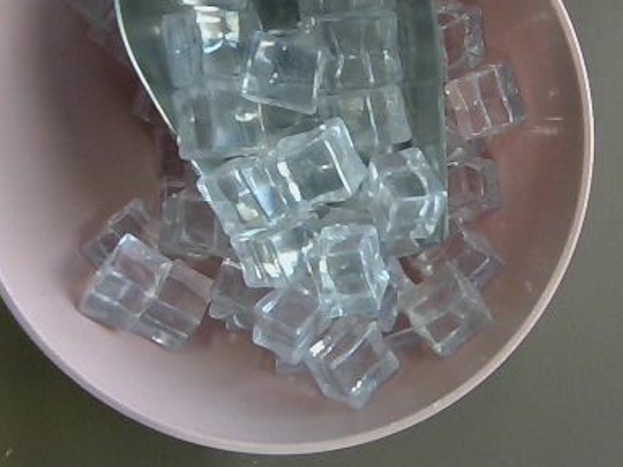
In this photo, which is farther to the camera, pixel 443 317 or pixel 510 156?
pixel 510 156

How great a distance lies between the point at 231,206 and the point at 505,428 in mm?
180

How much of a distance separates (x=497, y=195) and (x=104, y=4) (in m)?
0.16

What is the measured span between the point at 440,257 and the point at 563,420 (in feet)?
0.43

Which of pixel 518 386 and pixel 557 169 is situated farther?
pixel 518 386

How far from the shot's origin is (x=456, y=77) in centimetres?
28.0

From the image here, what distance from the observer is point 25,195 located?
267 mm

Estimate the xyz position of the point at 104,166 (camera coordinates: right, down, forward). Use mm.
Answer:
(-81, -27, 306)

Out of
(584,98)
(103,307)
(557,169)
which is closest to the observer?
(584,98)

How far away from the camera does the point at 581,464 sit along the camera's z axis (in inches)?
13.66

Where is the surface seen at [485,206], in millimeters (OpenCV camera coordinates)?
(69, -11, 293)

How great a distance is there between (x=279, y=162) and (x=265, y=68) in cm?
3.1

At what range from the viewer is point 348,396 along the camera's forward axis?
26.5cm

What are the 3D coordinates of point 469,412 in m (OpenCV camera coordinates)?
(0.073, 0.083, 0.346)

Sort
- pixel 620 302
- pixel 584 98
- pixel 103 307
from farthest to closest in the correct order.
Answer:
pixel 620 302, pixel 103 307, pixel 584 98

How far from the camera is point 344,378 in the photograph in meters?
0.27

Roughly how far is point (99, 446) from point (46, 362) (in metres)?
0.04

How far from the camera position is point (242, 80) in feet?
0.80

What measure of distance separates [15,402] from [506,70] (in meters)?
0.26

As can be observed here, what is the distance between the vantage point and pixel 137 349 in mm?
279

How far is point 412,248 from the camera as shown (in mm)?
262

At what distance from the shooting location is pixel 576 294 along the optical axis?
337mm

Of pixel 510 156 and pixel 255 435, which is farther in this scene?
pixel 510 156
